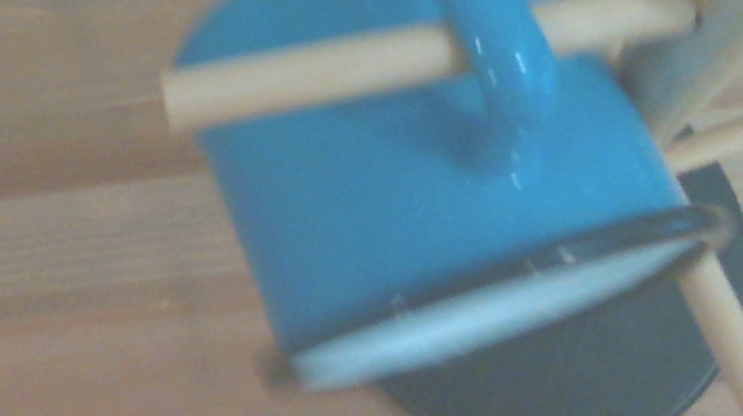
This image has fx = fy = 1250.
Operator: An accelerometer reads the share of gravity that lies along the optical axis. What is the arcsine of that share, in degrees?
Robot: roughly 77°
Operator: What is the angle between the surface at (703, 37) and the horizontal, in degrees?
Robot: roughly 85°
